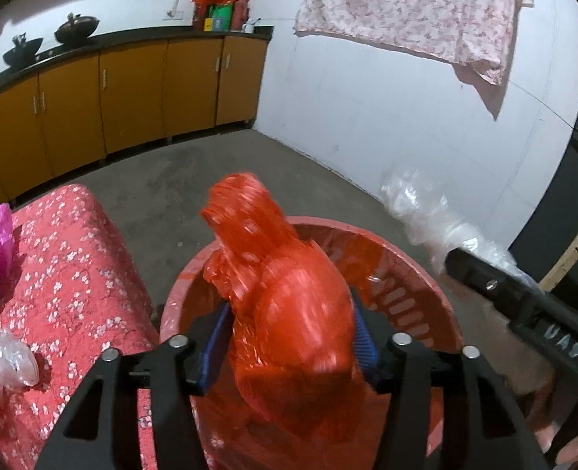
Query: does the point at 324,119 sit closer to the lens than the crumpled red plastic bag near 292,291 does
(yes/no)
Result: No.
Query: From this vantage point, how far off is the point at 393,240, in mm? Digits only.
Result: 1084
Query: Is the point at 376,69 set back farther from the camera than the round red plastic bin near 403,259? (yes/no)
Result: Yes.
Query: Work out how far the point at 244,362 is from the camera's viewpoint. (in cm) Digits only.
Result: 9.0
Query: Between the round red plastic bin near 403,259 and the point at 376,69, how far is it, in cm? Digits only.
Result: 117.2
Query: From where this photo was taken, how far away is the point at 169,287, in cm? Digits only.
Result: 72.6
